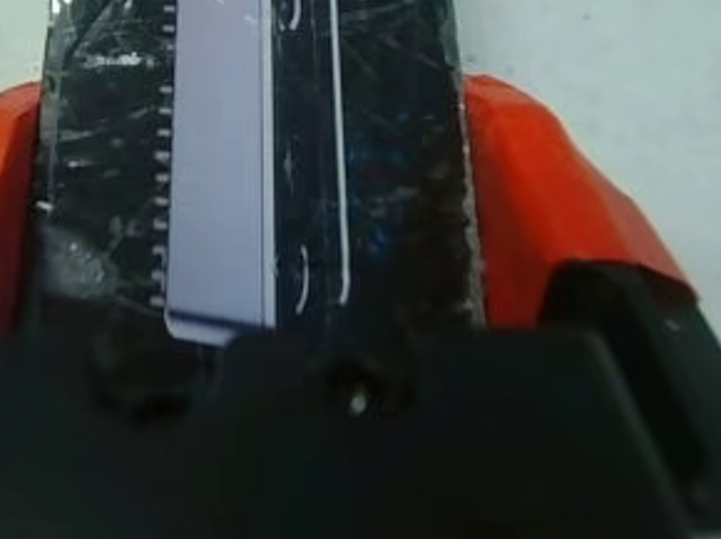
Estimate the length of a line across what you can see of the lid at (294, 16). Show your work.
Real span ≈ 6.2 cm
Endpoints: (50, 16), (451, 16)
Span in pixels = 451 - 50 = 401 px
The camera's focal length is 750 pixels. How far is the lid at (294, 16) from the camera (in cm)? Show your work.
Distance from the camera = focal length · real span / span in pixels = 750 · 6.2 / 401 = 11.6 cm
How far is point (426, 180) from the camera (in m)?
0.107
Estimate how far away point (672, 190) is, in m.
0.139
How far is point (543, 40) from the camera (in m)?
0.154
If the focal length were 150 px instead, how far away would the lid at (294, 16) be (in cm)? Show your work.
Distance from the camera = focal length · real span / span in pixels = 150 · 6.2 / 401 = 2.3 cm
